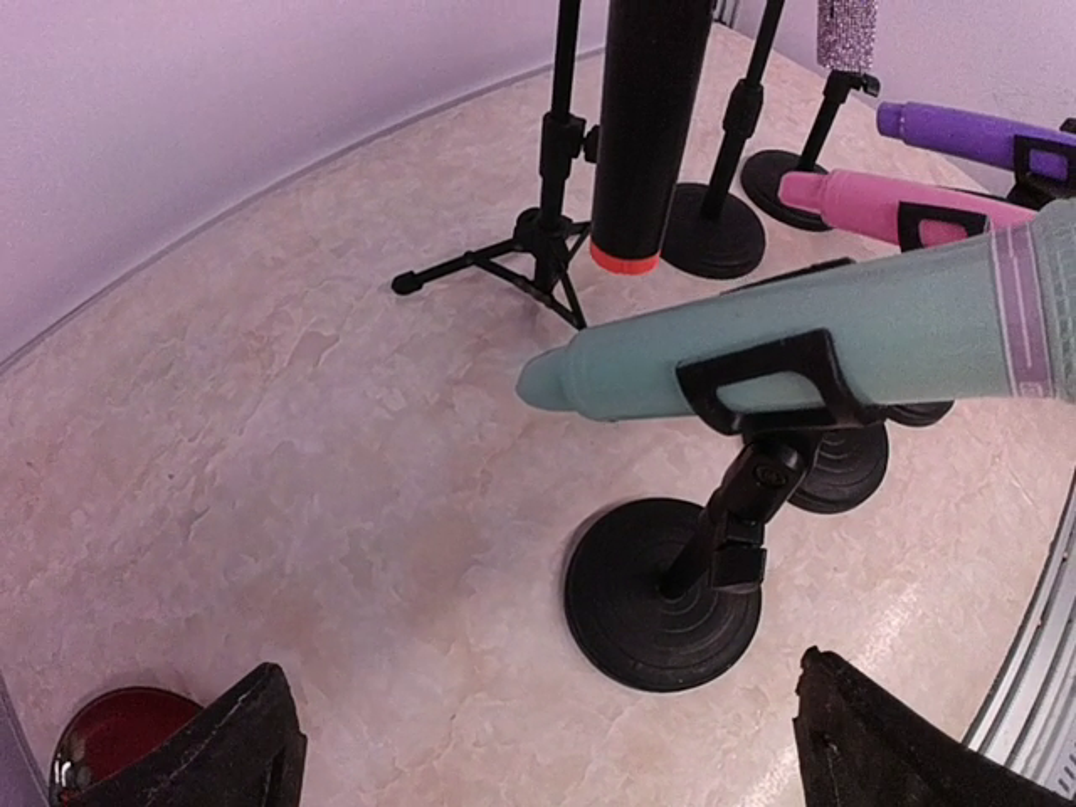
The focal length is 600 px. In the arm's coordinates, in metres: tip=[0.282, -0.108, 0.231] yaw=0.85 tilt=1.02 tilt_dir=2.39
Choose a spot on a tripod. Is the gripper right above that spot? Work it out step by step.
Tripod: pixel (547, 236)
Spot straight below the gripper: (527, 727)
Gap right in the picture ≈ 0.012 m
Gap up in the picture ≈ 0.277 m
Picture right, in the arm's axes = (cos(yaw), sin(yaw)) = (cos(0.85), sin(0.85)) = (0.660, 0.751)
Picture up, in the arm's axes = (-sin(yaw), cos(yaw)) = (-0.751, 0.660)
Move = gap right × picture right + gap up × picture up = 0.012 × (0.660, 0.751) + 0.277 × (-0.751, 0.660) = (-0.200, 0.192) m
Goal = tip + move = (0.282, -0.108) + (-0.200, 0.192) = (0.082, 0.084) m
Distance to move = √((-0.200)² + 0.192²) = 0.277 m
Lined up (within 0.02 m)? 0.277 ≥ 0.02, so no
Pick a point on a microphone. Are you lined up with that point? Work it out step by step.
Microphone: pixel (656, 46)
Spot straight below the gripper: (527, 727)
Gap right in the picture ≈ 0.039 m
Gap up in the picture ≈ 0.185 m
Picture right, in the arm's axes = (cos(yaw), sin(yaw)) = (cos(0.85), sin(0.85)) = (0.660, 0.751)
Picture up, in the arm's axes = (-sin(yaw), cos(yaw)) = (-0.751, 0.660)
Move = gap right × picture right + gap up × picture up = 0.039 × (0.660, 0.751) + 0.185 × (-0.751, 0.660) = (-0.113, 0.151) m
Goal = tip + move = (0.282, -0.108) + (-0.113, 0.151) = (0.169, 0.043) m
Distance to move = √((-0.113)² + 0.151²) = 0.189 m
Lined up (within 0.02 m)? 0.189 ≥ 0.02, so no
